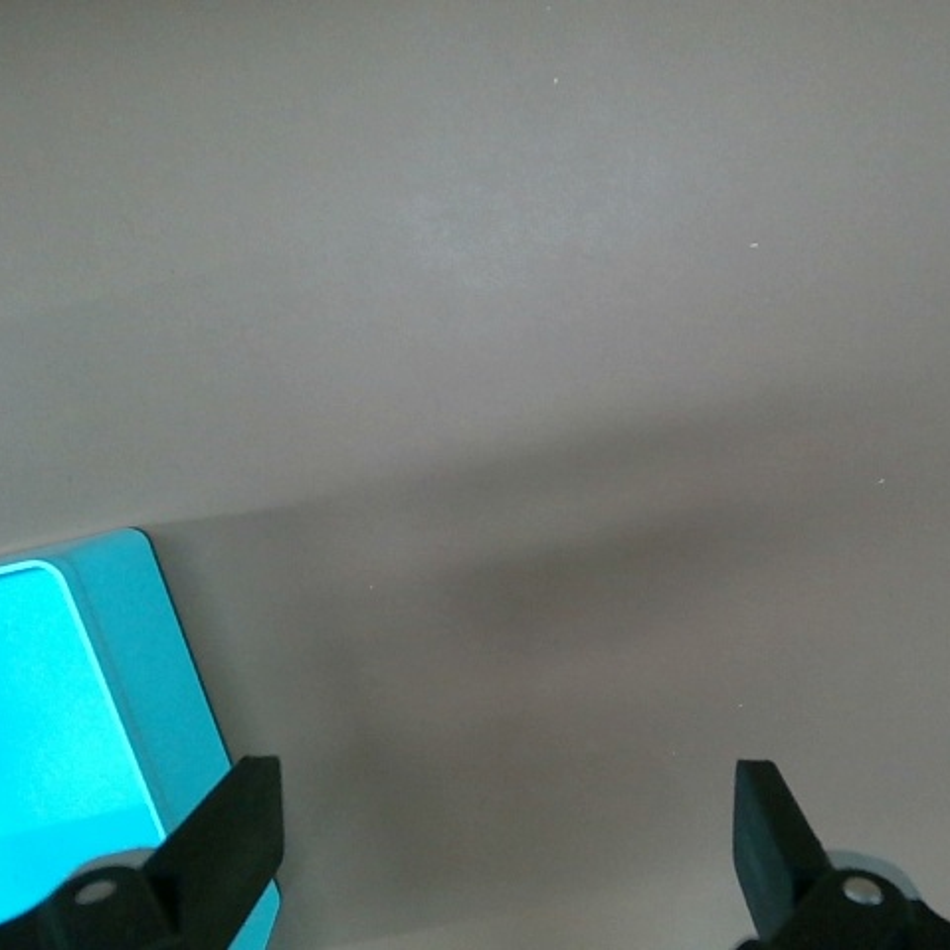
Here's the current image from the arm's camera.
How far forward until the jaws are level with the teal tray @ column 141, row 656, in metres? about 0.29 metres
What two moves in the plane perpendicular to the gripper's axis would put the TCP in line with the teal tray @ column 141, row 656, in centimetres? left by 24 centimetres; down by 7 centimetres
